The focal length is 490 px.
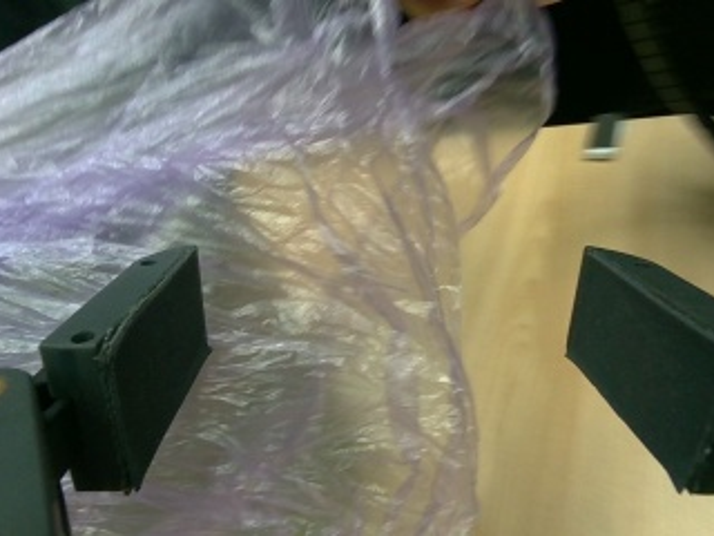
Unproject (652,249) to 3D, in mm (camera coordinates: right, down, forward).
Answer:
(186, -12, 307)

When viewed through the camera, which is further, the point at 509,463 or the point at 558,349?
the point at 558,349

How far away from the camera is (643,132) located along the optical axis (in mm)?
383

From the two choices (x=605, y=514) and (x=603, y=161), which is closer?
(x=605, y=514)

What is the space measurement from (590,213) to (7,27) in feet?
7.381

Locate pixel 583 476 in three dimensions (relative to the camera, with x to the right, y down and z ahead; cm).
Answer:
(10.9, 10.0, 23.3)

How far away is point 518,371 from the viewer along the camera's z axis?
0.283m

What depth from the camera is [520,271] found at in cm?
33.2

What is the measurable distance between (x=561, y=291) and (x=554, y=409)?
0.081m

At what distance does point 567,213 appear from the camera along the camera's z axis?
1.152ft

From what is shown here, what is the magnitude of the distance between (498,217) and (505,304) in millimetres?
84

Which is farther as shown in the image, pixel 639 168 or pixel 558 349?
pixel 639 168

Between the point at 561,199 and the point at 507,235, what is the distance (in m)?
0.050

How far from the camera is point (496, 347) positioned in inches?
11.77

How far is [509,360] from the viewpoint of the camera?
11.40 inches

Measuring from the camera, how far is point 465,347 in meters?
0.307

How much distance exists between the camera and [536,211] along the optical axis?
36.3 cm

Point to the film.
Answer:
(322,336)
